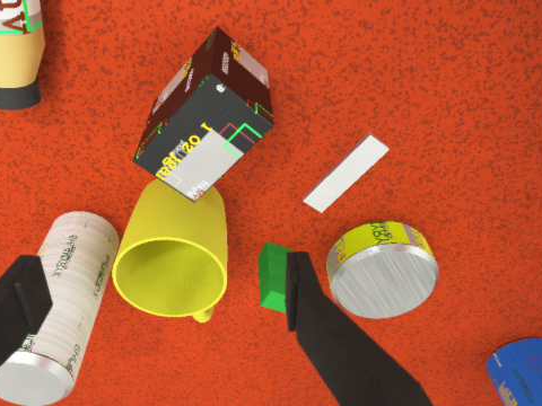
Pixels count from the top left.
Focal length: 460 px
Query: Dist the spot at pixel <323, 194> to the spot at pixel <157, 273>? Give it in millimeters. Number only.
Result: 138
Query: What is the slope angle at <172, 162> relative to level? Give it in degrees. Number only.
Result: 0
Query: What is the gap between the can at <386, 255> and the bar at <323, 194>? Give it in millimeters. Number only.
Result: 30
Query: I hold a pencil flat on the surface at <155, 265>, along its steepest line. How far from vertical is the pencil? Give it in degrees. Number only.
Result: 3
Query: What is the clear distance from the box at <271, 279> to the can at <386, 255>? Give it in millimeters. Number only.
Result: 30
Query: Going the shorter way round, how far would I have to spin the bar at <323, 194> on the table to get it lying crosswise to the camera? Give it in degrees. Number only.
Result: 51
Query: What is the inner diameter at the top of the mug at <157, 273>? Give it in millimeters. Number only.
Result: 70
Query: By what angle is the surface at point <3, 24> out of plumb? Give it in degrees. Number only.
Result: 61
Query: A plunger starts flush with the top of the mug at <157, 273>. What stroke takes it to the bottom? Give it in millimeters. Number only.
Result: 73
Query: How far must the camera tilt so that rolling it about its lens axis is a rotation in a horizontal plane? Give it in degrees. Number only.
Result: 37
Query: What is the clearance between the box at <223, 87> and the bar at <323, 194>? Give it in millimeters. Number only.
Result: 84
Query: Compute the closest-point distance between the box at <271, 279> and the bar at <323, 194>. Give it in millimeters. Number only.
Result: 46
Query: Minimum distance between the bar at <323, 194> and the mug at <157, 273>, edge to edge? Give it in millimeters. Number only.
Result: 60
